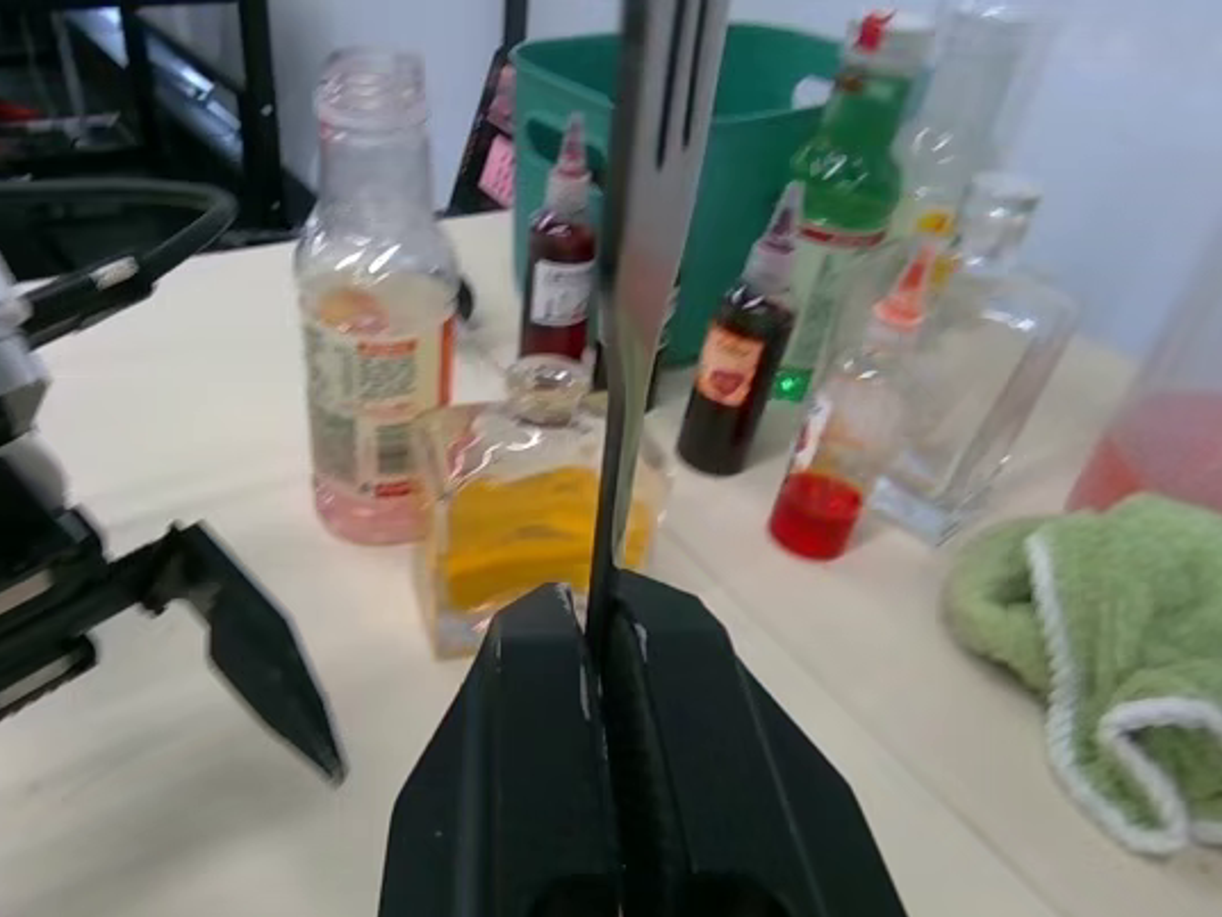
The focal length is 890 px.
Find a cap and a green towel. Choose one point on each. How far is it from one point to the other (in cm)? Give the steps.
Cap: at (890, 39), depth: about 40.5 cm
Green towel: at (1102, 608), depth: about 32.4 cm
Offset in the image plane: about 25.9 cm
Depth offset = 40.5 - 32.4 = 8.1 cm
Distance = sqrt(offset in the image plane^2 + depth offset^2) = sqrt(25.9^2 + 8.1^2) = 27.1 cm
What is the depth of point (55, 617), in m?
0.201
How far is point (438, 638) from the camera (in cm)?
34.8
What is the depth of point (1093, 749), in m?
0.326
